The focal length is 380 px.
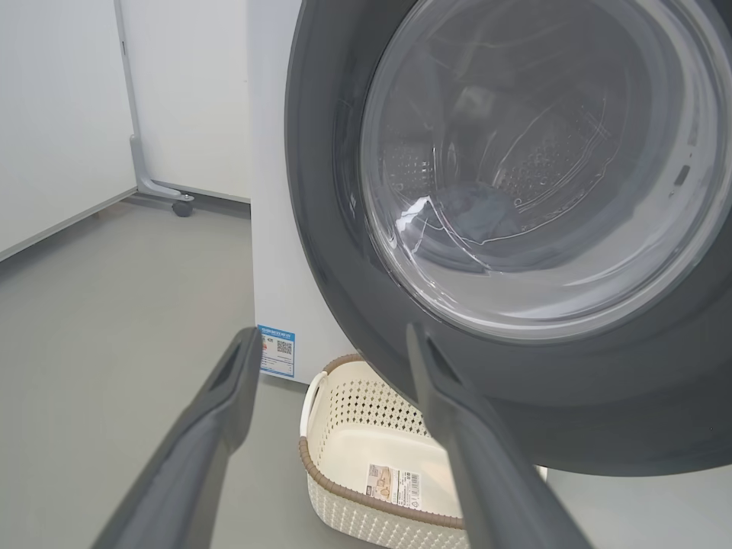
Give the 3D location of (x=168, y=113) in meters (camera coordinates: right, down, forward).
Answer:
(-0.511, -0.418, 0.903)

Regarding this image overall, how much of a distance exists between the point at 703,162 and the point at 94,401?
2.697 feet

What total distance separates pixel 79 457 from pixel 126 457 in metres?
0.07

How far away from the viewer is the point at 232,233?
1.00m

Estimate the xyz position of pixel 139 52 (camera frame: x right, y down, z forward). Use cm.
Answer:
(-55.4, -54.9, 83.3)

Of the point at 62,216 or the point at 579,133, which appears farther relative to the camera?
the point at 62,216

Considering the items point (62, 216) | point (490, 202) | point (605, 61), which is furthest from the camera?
point (62, 216)

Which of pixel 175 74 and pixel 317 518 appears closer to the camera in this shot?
pixel 317 518

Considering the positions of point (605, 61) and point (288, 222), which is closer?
point (605, 61)

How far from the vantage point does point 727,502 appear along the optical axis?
588 millimetres

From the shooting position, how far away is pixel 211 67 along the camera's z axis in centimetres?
82.6

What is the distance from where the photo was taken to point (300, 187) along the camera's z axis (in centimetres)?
39.0

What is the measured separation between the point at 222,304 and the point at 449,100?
1.962ft

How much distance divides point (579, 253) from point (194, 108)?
89.5cm

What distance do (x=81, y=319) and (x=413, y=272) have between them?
65.5 cm

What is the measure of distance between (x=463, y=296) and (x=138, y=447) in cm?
48.9

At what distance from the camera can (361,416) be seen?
1.877 ft

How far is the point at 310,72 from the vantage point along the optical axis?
0.34 meters

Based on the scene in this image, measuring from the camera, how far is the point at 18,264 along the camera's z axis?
76.1 cm

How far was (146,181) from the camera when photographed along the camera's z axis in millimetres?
997

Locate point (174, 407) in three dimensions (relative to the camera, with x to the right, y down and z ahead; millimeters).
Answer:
(-297, 210, 556)

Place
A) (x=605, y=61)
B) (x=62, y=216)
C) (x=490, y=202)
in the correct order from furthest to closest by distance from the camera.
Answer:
(x=62, y=216), (x=490, y=202), (x=605, y=61)

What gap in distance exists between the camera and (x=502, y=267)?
0.46 meters
